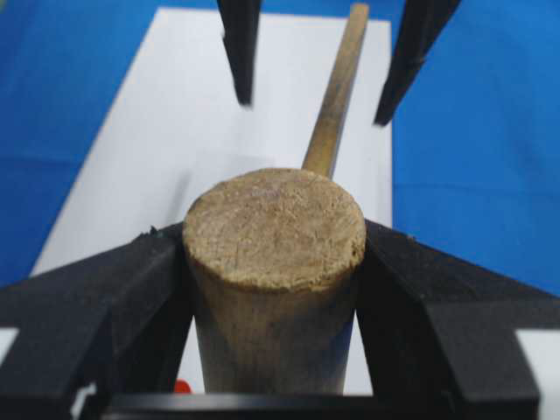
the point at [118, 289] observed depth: 9.9 cm
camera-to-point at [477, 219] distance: 38.8 cm
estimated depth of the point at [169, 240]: 13.2 cm
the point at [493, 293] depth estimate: 9.6 cm
